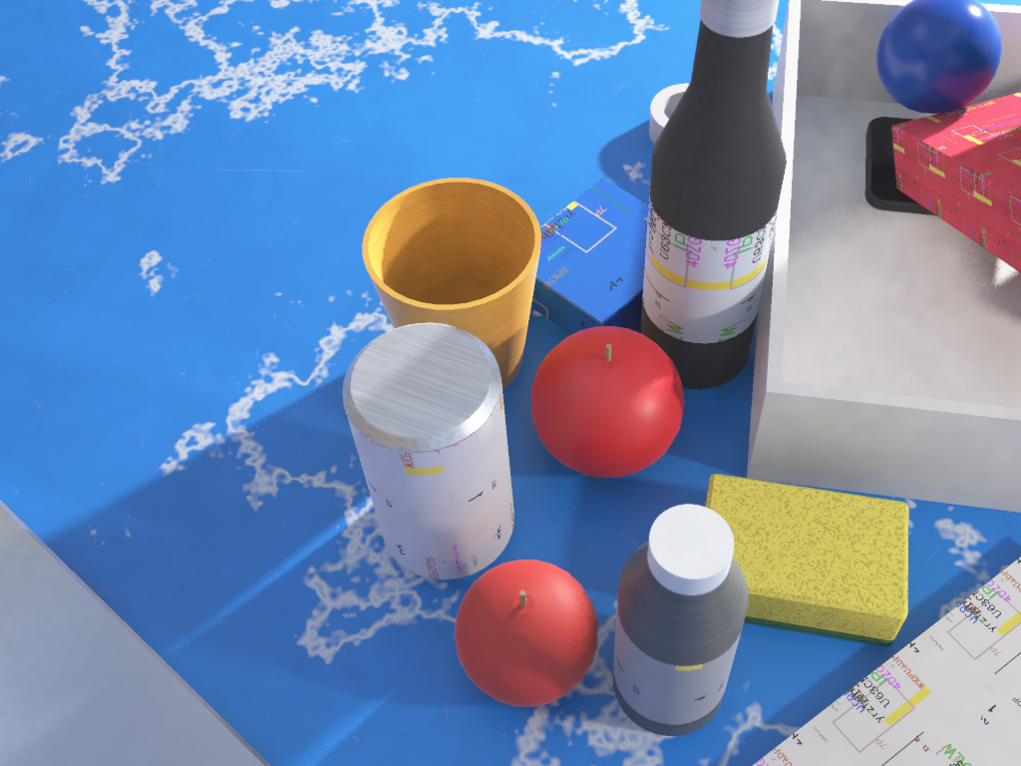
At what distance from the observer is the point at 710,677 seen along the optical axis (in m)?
0.448

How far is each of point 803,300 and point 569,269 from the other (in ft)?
0.436

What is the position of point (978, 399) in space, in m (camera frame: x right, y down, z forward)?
(0.244, 0.009, 0.588)

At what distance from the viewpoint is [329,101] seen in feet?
2.490

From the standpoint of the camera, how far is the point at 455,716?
506mm

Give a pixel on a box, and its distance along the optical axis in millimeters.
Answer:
[593,261], 622 millimeters

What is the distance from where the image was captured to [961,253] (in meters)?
0.647

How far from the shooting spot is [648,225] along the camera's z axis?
543 millimetres

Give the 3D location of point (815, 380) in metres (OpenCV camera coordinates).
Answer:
(0.162, -0.001, 0.600)

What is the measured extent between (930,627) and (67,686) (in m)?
0.390

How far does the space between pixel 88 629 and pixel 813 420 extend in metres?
0.350

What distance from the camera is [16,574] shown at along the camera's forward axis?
546mm

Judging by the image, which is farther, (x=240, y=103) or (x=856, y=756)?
(x=240, y=103)

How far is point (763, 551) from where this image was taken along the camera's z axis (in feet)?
1.672

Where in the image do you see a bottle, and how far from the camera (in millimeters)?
[678, 621], 414 millimeters

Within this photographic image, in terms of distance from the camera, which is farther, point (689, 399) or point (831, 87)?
point (831, 87)

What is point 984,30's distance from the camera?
2.010 feet

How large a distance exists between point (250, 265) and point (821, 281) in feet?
1.092
